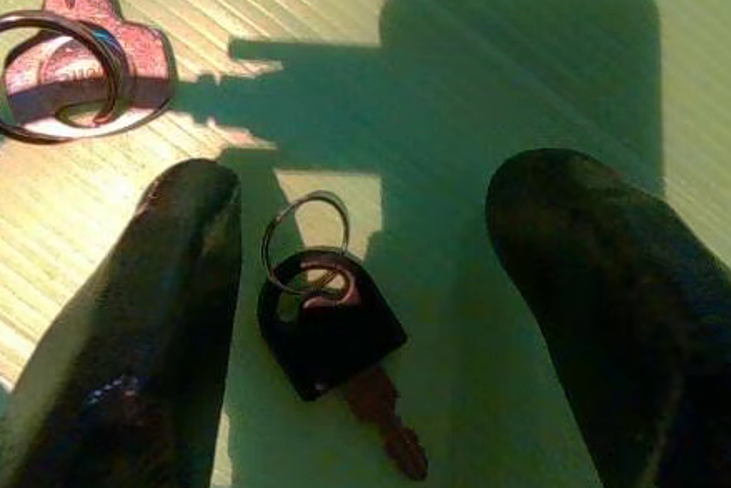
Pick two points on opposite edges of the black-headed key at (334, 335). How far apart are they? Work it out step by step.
Physical size ≈ 4.2 cm
Edges: (286, 258), (424, 478)
Size in the image = √((424 − 286)² + (478 − 258)²) = 260 px
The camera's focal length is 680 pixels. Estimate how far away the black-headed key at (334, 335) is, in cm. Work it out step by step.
Distance from the camera = focal length × physical size ÷ size in the image = 680 × 4.2 ÷ 260 = 11.0 cm
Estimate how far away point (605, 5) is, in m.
0.113
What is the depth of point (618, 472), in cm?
7.1
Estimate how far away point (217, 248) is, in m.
0.086
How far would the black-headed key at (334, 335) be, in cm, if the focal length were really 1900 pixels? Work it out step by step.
Distance from the camera = focal length × physical size ÷ size in the image = 1900 × 4.2 ÷ 260 = 30.7 cm
